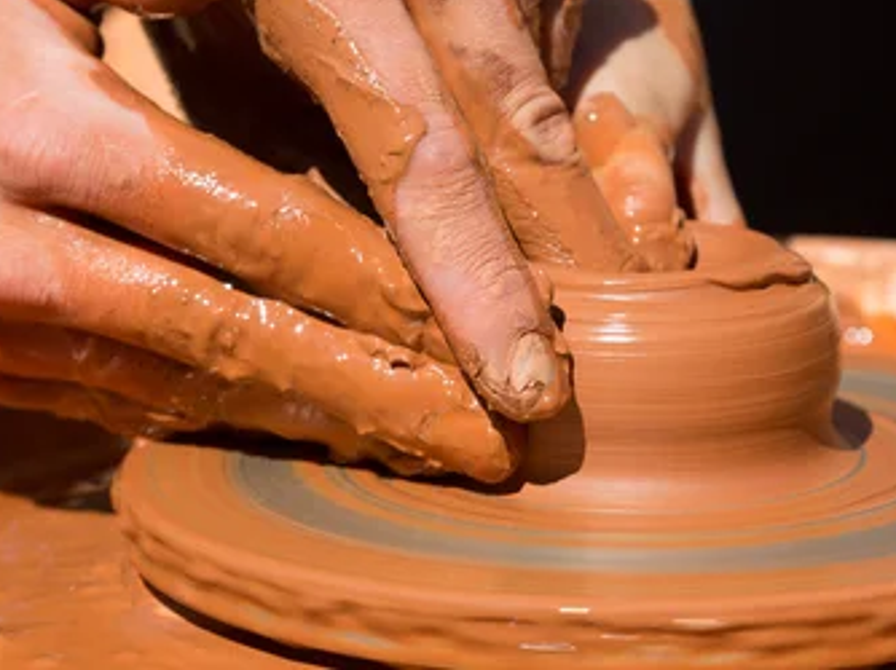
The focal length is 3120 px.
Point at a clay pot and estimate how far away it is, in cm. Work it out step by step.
Location: (693, 379)
Opposite edges: (524, 462), (835, 314)
Size in pixels = √((835 − 524)² + (462 − 314)²) = 344 px
Physical size ≈ 10.0 cm
Distance = focal length × physical size ÷ size in pixels = 3120 × 10.0 ÷ 344 = 90.7 cm
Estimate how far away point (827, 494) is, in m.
0.915
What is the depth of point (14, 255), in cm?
91.6
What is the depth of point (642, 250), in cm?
93.5
